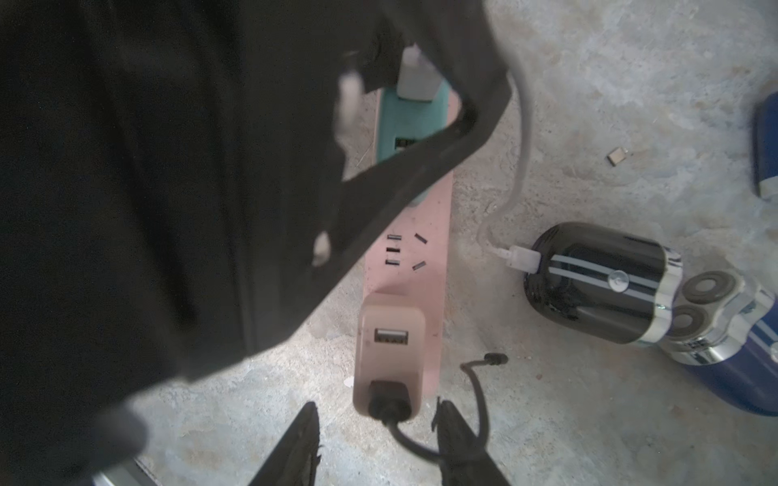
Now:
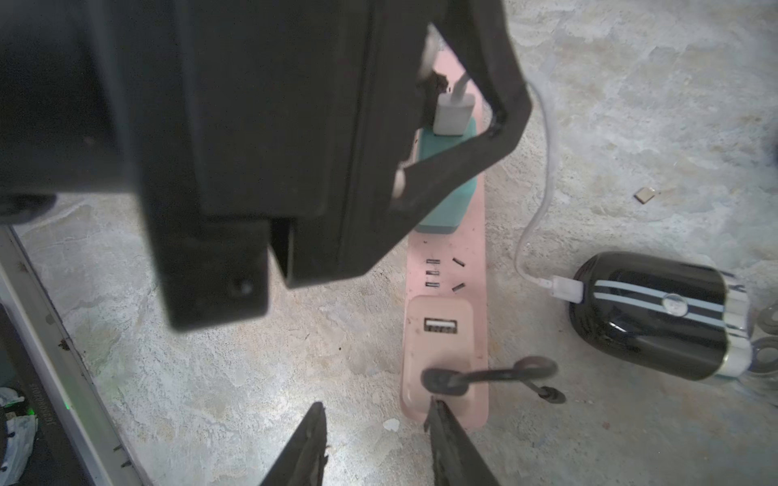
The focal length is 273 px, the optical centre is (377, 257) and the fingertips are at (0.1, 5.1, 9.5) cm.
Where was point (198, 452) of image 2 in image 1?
[164, 412]
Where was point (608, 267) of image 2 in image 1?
[565, 241]
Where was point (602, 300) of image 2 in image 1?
[554, 275]
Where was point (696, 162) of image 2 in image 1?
[675, 119]
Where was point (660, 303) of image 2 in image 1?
[605, 279]
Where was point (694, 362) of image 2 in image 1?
[622, 330]
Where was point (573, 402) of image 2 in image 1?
[514, 358]
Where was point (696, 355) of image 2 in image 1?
[625, 324]
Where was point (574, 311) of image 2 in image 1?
[528, 280]
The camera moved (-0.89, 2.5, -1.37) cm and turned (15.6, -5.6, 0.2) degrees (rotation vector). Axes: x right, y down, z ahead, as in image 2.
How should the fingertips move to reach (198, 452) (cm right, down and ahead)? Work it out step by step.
Same point in image 1: (164, 412)
Lens distortion: small
With the camera's turn undone = (164, 412) rotated by (-15.6, 5.6, -0.2) degrees = (165, 514)
Disparity in y = 514 - 452 = 62 px
Pixels from centre = 514 - 257 = 257 px
Depth = (focal length * move down - pixels from centre * move ahead) / disparity = (273 * 2.5 - 257 * (-1.37)) / 62 = (682.5 - (-352.09)) / 62 = 1034.59 / 62 = 16.7 cm
Right of the camera: about -11.0 cm
Down from the camera: about 11.1 cm
Offset = (right, down, depth) - fingertips = (-11.0, 11.1, 16.7) - (0.1, 5.1, 9.5) = (-11.1, 6.0, 7.2) cm
Between the fingers? no
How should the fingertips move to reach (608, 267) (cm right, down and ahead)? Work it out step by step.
Same point in image 1: (565, 241)
Lens distortion: small
With the camera's turn undone = (565, 241) rotated by (-15.6, 5.6, -0.2) degrees = (612, 317)
Disparity in y = 317 - 267 = 50 px
Pixels from centre = 317 - 257 = 60 px
Depth = (focal length * move down - pixels from centre * move ahead) / disparity = (273 * 2.5 - 60 * (-1.37)) / 50 = (682.5 - (-82.2)) / 50 = 764.7 / 50 = 15.3 cm
Right of the camera = (x - centre x) * depth / focal length = (608 - 377) * 15.3 / 273 = 12.9 cm
Down from the camera = (y - centre y) * depth / focal length = (267 - 257) * 15.3 / 273 = 0.6 cm
Offset = (right, down, depth) - fingertips = (12.9, 0.6, 15.3) - (0.1, 5.1, 9.5) = (12.8, -4.5, 5.8) cm
Between the fingers? no
